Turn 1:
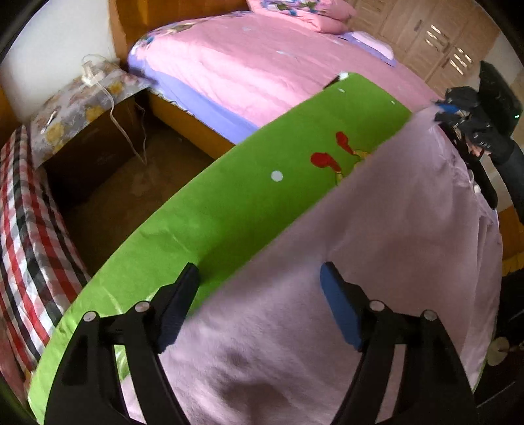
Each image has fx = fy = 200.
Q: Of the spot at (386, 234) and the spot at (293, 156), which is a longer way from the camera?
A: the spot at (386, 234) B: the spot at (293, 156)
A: B: the spot at (293, 156)
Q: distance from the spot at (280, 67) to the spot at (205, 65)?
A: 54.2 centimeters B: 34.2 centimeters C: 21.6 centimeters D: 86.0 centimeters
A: C: 21.6 centimeters
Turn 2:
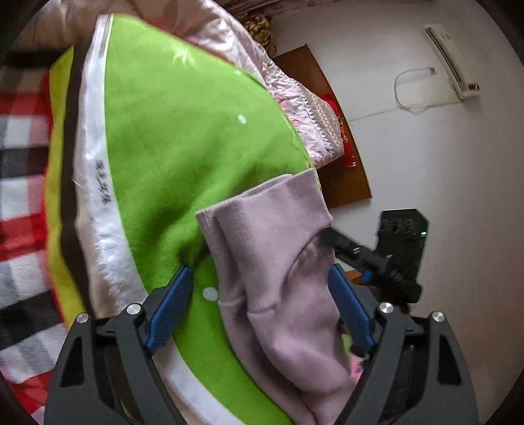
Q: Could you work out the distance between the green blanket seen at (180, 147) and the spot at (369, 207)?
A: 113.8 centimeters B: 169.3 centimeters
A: B: 169.3 centimeters
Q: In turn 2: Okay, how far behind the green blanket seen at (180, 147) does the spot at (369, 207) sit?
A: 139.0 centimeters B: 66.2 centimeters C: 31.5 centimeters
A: A: 139.0 centimeters
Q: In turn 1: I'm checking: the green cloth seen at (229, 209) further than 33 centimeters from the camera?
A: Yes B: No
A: B: No
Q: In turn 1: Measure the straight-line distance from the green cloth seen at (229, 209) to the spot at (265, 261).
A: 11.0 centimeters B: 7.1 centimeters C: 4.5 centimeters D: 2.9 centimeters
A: C: 4.5 centimeters
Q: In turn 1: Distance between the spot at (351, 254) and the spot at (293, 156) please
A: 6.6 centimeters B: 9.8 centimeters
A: B: 9.8 centimeters
